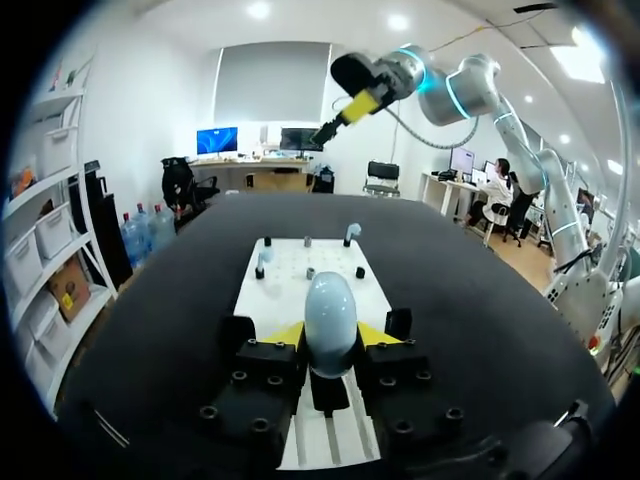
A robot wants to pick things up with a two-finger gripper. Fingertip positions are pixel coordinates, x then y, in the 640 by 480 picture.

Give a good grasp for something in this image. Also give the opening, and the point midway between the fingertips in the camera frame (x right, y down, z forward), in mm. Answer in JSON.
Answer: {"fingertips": [[251, 263], [276, 267]], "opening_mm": 35, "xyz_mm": [-82, 26, 252]}

